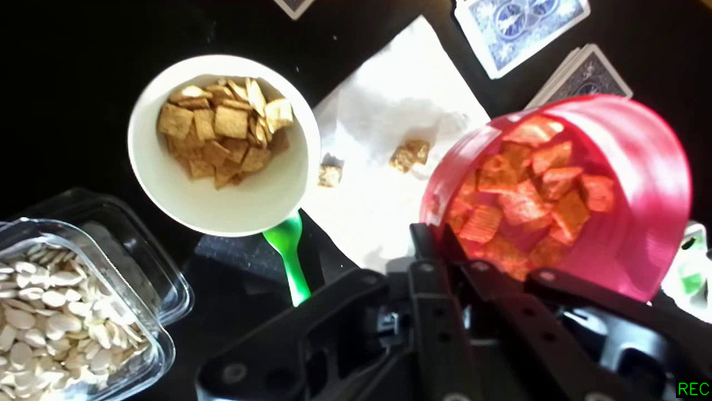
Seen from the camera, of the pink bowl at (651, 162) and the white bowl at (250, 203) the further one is the white bowl.
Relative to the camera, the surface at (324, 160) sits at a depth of 13.0 inches.
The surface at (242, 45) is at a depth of 11.5 inches.
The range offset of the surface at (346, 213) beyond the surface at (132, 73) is 2.4 inches.
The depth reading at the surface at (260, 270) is 14.1 inches.
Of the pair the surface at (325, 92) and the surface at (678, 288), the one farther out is the surface at (678, 288).
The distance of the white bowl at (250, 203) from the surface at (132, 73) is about 4.8 inches.
